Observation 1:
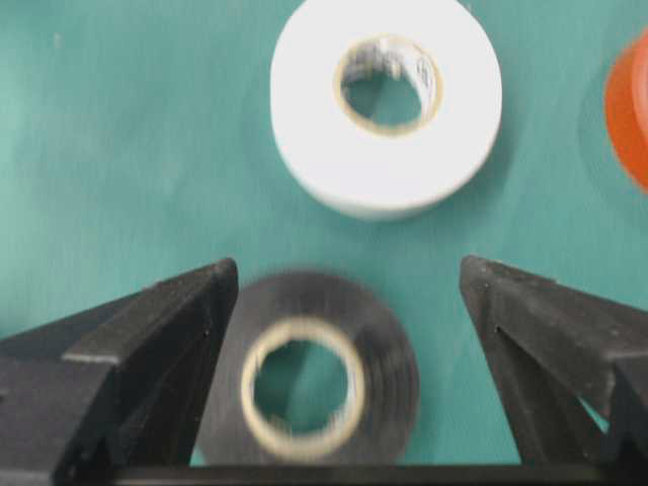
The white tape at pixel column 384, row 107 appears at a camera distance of 23cm.
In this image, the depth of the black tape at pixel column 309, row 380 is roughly 22cm.
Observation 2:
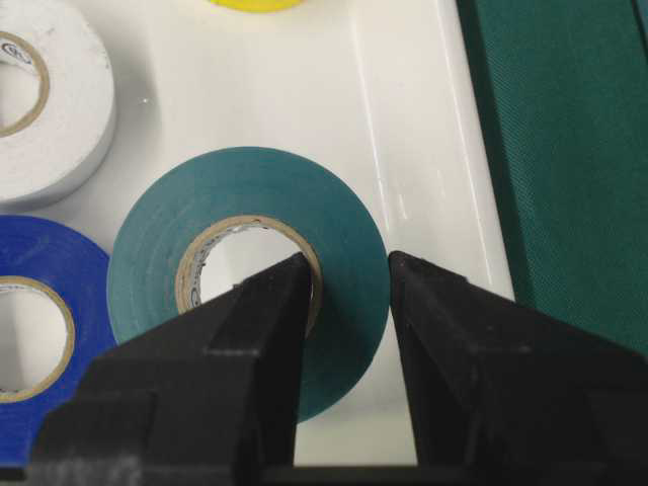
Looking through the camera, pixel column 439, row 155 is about 24cm away.
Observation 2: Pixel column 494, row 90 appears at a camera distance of 28cm.
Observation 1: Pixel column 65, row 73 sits 23cm from the camera.
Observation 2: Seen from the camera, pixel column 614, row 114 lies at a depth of 30cm.
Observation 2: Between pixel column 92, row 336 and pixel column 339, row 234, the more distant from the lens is pixel column 92, row 336.
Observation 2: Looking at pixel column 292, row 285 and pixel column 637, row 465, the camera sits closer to pixel column 637, row 465.
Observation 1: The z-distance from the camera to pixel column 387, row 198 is 21cm.
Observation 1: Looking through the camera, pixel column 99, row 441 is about 9cm away.
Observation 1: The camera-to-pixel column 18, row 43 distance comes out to 23cm.
